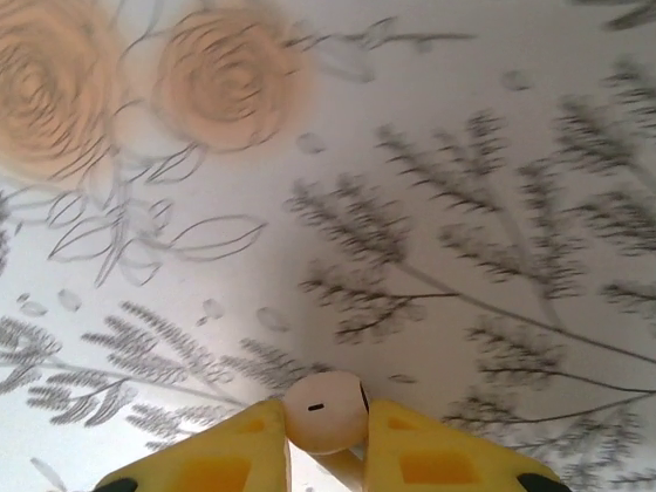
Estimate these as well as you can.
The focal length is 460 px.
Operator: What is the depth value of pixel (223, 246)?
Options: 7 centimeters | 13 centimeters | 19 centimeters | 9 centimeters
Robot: 9 centimeters
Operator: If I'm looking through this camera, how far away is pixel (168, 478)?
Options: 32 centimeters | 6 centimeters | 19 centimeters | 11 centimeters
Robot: 6 centimeters
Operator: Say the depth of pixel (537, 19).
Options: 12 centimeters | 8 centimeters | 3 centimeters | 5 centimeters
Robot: 8 centimeters
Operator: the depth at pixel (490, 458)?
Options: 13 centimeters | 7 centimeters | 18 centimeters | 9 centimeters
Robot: 7 centimeters
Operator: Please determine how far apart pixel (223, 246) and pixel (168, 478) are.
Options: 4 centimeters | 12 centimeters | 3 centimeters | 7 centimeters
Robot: 4 centimeters
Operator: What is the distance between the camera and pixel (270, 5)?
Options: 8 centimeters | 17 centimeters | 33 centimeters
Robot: 8 centimeters
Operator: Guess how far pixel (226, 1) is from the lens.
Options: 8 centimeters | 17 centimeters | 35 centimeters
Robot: 8 centimeters
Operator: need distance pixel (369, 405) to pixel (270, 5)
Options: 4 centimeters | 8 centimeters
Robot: 8 centimeters
